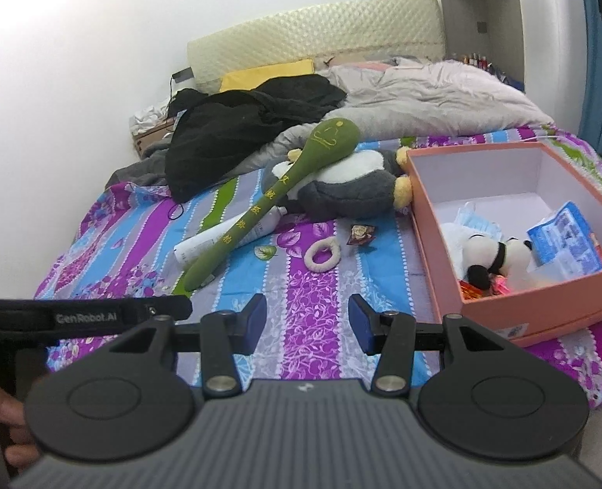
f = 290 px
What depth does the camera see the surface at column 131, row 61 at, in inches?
The depth is 60.5 in.
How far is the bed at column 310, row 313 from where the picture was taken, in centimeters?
Close to 40.2 cm.
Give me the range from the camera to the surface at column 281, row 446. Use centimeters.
4.5 cm, roughly.
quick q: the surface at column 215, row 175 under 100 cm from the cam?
Yes
